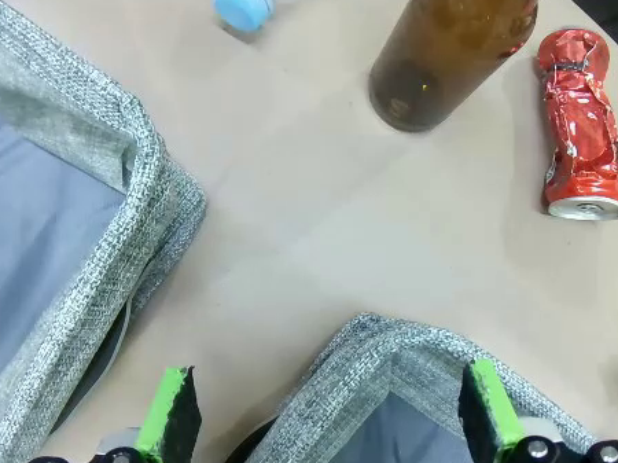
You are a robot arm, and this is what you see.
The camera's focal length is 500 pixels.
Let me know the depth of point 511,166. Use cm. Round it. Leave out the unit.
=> 30
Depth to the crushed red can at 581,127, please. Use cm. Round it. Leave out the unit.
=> 27
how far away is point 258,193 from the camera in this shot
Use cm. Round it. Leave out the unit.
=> 27
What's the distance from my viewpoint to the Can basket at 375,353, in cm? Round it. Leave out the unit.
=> 18
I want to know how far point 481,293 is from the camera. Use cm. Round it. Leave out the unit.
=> 28
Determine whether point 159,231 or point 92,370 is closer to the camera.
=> point 159,231
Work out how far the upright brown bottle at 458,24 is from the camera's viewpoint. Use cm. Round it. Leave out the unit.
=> 19
